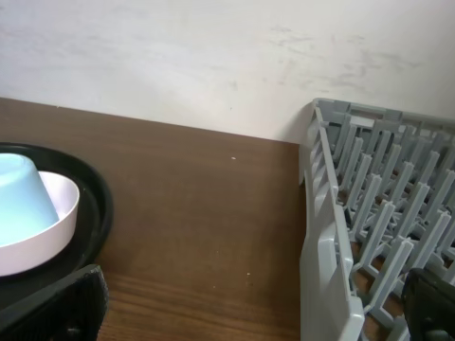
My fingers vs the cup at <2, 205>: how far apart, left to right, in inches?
8.3 in to the left
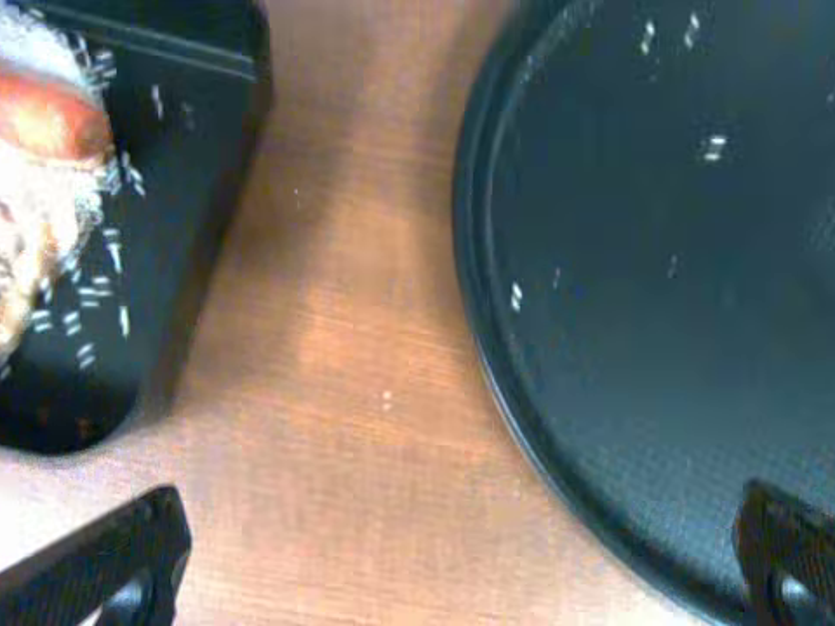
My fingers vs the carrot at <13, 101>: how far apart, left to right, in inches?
6.5 in to the left
